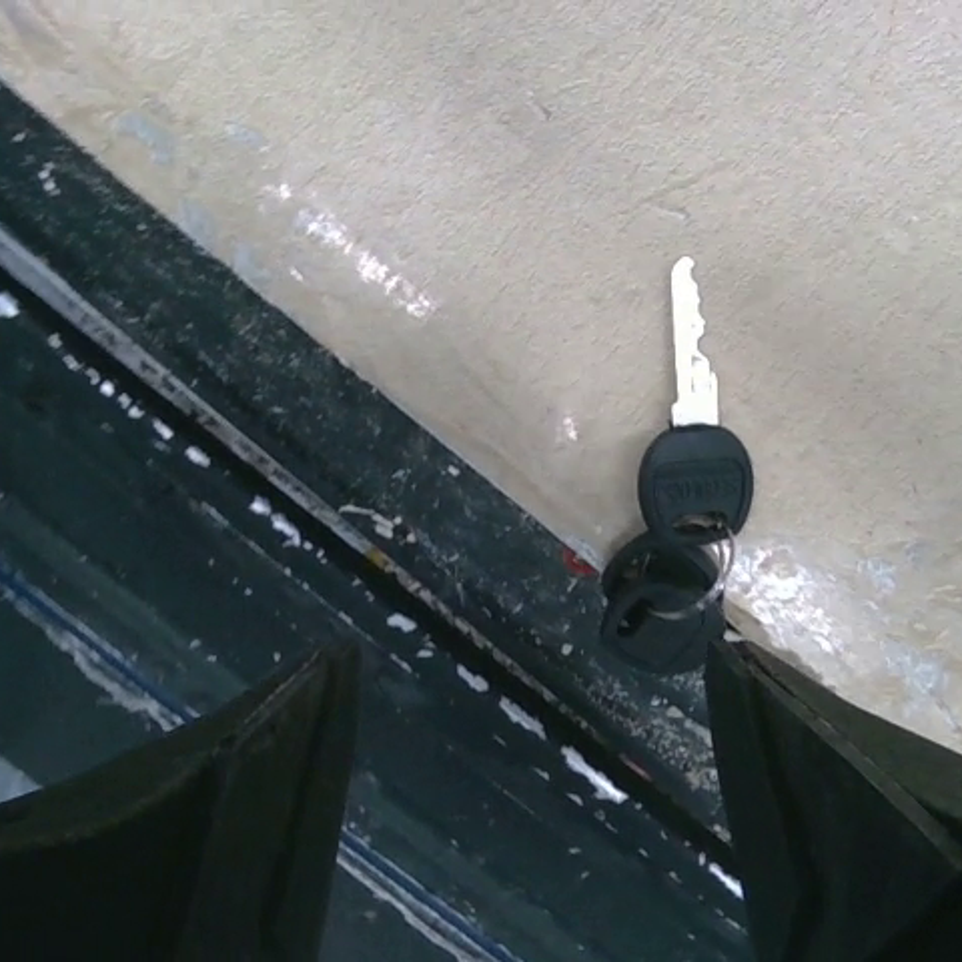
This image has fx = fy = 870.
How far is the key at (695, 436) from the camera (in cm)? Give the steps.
Real size: about 5.0 cm
Opposite edges: (695, 283), (695, 544)
Apparent size = 544 - 283 = 261 px
Depth = focal length * real size / apparent size = 870 * 5.0 / 261 = 16.7 cm
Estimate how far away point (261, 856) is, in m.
0.096
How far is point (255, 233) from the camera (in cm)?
17.4
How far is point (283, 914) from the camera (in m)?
0.104
